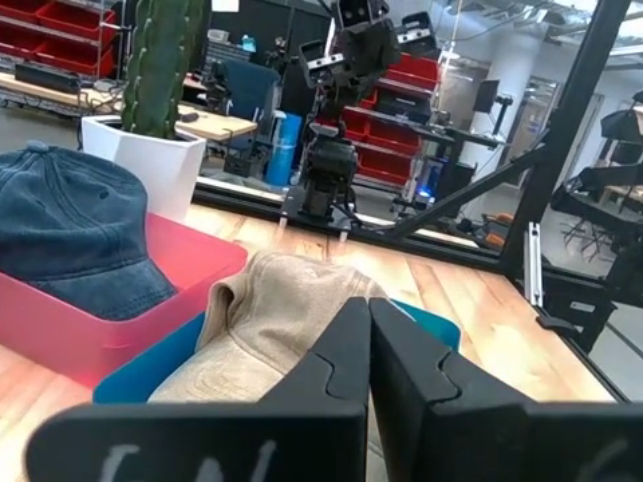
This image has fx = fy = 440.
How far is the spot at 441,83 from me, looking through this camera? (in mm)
4903
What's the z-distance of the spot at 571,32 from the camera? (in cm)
434.7
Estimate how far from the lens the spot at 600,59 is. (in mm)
665
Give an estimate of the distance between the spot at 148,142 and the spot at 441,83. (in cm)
496.1
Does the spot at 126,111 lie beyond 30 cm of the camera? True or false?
True
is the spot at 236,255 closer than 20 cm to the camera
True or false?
False
